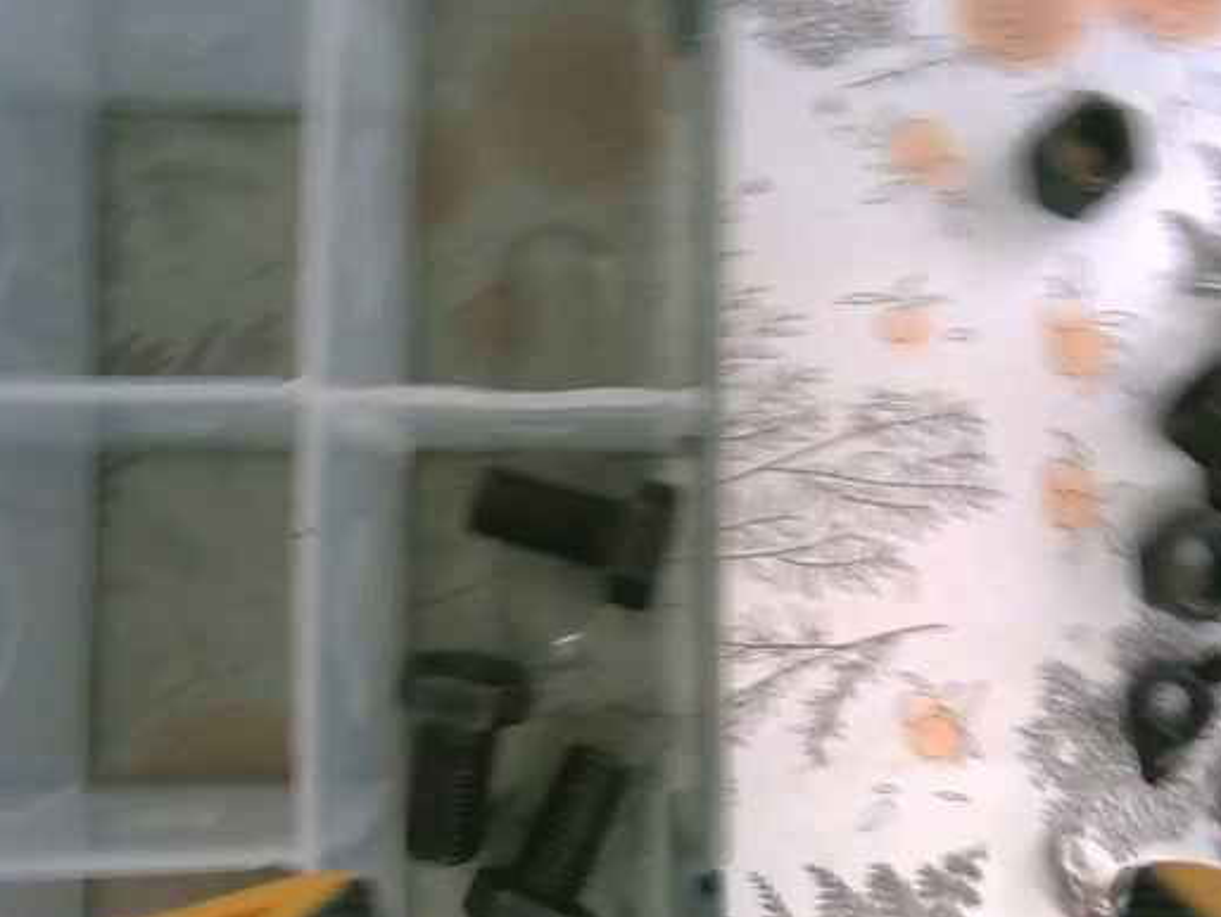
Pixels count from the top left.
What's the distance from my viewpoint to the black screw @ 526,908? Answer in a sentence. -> From where the picture was taken, the black screw @ 526,908 is about 17.8 centimetres away.
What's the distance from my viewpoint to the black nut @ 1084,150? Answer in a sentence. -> From where the picture was taken, the black nut @ 1084,150 is about 21.1 centimetres away.
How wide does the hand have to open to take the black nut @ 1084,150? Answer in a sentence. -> The width across the black nut @ 1084,150 works out to 2.7 centimetres.
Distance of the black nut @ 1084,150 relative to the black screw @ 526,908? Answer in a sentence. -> The real-world distance between the black screw @ 526,908 and the black nut @ 1084,150 is approximately 20.2 centimetres.
